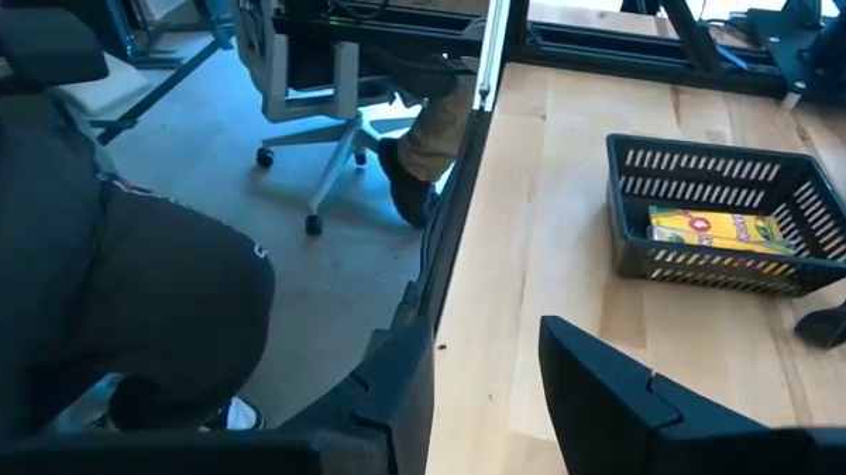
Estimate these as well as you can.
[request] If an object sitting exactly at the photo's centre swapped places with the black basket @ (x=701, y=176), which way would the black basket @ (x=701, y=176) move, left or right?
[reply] Left.
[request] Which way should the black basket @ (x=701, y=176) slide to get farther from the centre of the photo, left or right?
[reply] Right.
